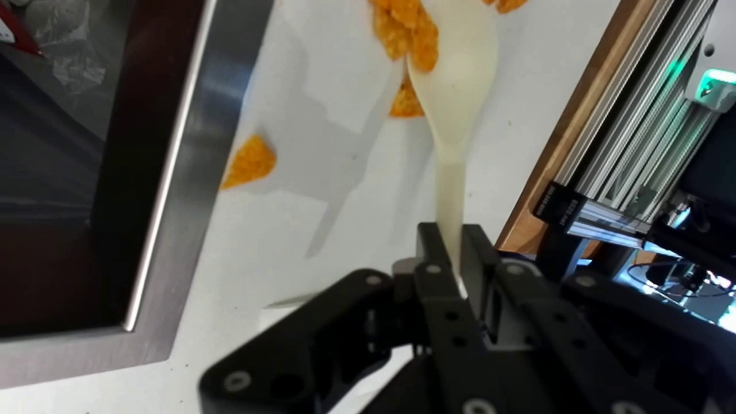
Question: Give me the depth of the smaller chip at (254, 161).
A) 14.6 centimeters
B) 7.5 centimeters
Answer: A

Question: Length of the smaller chip at (254, 161)?
A) 5.7 centimeters
B) 3.3 centimeters
C) 1.9 centimeters
Answer: C

Question: Say the depth of the cream plastic spoon at (451, 88).
A) 9.6 centimeters
B) 5.3 centimeters
C) 17.3 centimeters
D) 2.9 centimeters
Answer: C

